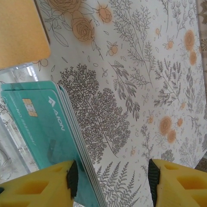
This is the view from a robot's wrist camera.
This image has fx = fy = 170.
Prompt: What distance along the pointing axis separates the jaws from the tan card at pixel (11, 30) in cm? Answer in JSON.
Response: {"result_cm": 0.8}

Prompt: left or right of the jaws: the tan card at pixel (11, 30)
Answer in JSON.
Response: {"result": "left"}

